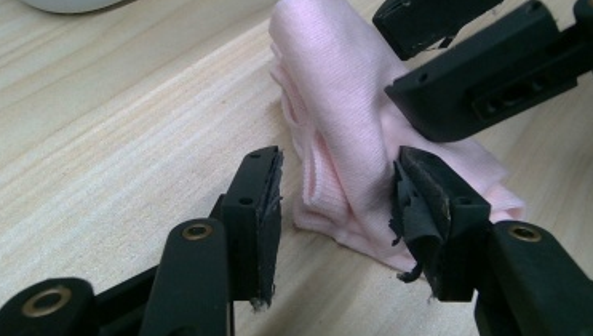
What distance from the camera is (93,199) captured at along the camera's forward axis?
0.367 ft

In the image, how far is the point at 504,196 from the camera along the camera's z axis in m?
0.098

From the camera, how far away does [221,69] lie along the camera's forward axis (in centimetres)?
13.9

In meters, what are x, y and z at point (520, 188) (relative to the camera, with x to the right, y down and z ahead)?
(0.085, 0.008, 0.129)

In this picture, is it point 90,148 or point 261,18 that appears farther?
point 261,18

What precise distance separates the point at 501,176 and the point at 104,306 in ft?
0.333

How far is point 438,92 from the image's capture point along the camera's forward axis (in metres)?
0.082

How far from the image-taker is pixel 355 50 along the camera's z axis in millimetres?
88

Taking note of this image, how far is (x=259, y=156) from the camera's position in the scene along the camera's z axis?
0.091 metres

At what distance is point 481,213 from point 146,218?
3.74 inches

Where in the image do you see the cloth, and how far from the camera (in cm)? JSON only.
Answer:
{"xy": [338, 117], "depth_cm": 9.2}

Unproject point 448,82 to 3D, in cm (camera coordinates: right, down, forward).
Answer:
(3.6, -2.0, 8.0)

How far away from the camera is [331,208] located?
10.1cm

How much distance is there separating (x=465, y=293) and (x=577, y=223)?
8.9 centimetres

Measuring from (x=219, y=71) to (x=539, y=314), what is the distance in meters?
0.126

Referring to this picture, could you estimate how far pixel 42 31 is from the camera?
13.8 cm

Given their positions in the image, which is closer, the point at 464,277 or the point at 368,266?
the point at 464,277

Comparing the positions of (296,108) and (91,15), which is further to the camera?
(91,15)
